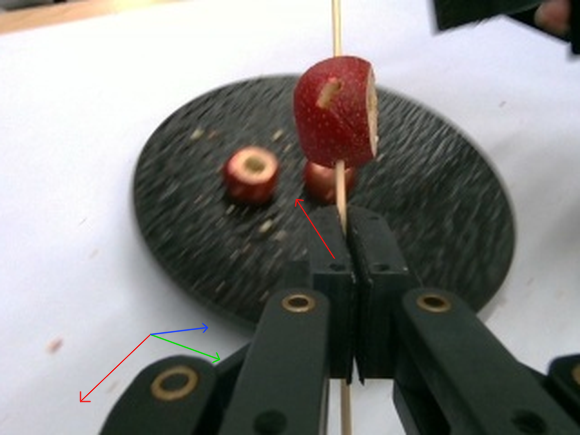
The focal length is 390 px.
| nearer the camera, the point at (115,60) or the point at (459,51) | The point at (115,60). |
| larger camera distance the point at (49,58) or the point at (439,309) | The point at (49,58). |
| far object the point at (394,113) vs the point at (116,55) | The point at (116,55). |
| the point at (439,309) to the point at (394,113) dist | 23.1 centimeters. |
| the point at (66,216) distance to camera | 21.4 centimeters. |
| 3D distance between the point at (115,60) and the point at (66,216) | 16.7 centimeters. |
